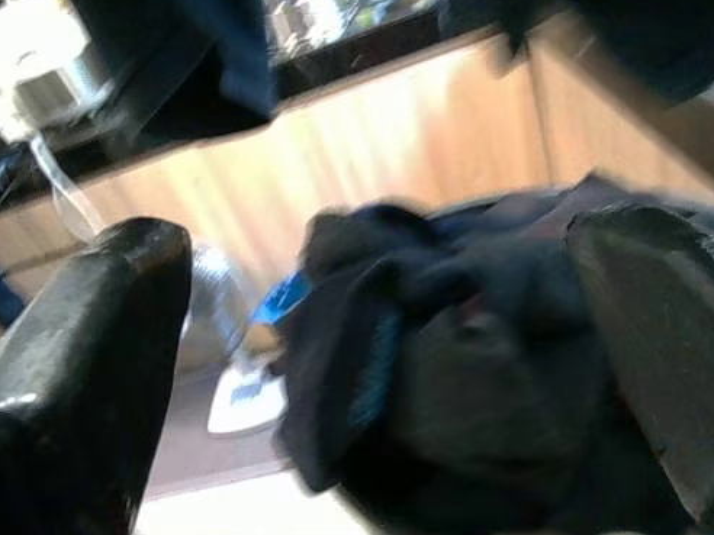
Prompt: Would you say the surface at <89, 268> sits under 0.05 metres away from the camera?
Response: no

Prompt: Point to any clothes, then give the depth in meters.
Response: <463, 384>, 0.218 metres

